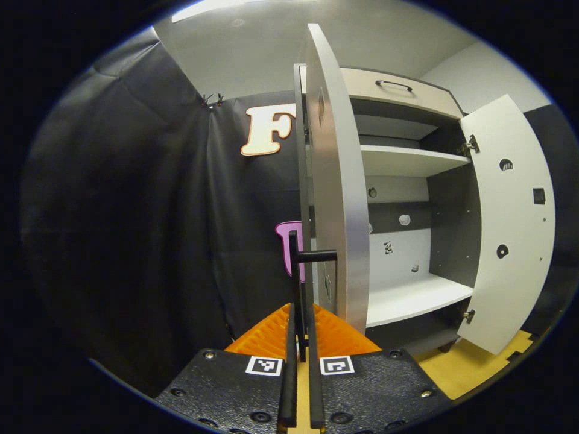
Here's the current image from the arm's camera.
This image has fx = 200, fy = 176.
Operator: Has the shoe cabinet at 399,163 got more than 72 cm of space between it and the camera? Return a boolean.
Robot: false
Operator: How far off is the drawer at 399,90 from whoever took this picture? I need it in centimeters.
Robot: 33.1
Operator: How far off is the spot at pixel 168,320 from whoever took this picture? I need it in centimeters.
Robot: 45.7
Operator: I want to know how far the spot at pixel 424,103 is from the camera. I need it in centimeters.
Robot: 31.6
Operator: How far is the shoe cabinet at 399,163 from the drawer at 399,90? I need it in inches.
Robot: 9.1
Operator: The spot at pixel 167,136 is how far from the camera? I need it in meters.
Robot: 0.560
